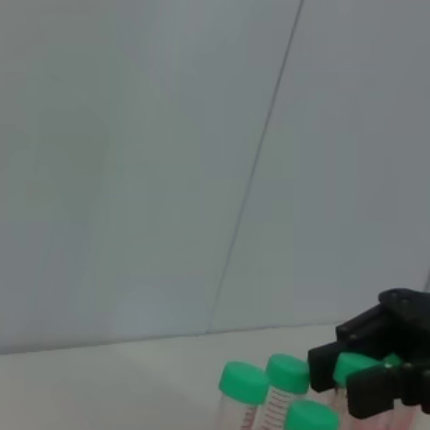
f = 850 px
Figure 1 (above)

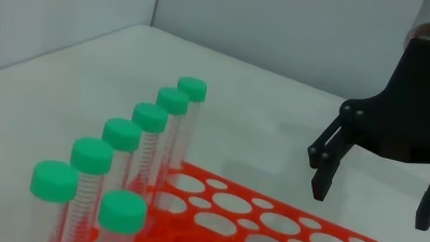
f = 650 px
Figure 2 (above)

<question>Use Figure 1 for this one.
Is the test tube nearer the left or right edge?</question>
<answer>right</answer>
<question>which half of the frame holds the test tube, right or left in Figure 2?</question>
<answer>left</answer>
